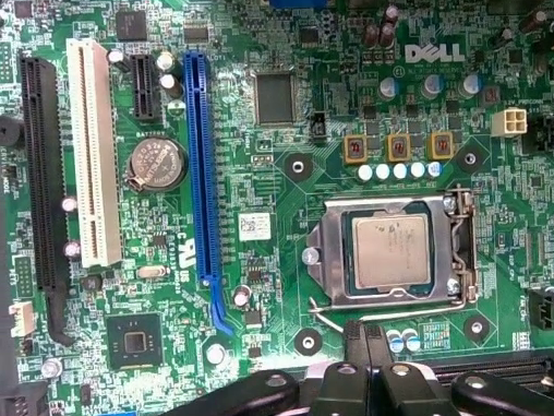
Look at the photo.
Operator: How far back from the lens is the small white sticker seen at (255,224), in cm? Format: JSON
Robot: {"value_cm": 18.3}
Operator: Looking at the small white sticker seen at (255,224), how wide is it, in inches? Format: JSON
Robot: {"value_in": 0.5}
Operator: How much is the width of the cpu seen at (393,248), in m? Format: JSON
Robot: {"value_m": 0.032}
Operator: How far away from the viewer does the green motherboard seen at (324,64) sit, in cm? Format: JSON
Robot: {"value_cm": 18.4}
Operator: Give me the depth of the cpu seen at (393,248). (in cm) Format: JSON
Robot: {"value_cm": 18.4}
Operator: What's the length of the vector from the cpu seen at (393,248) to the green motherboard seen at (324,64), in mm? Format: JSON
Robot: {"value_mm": 83}
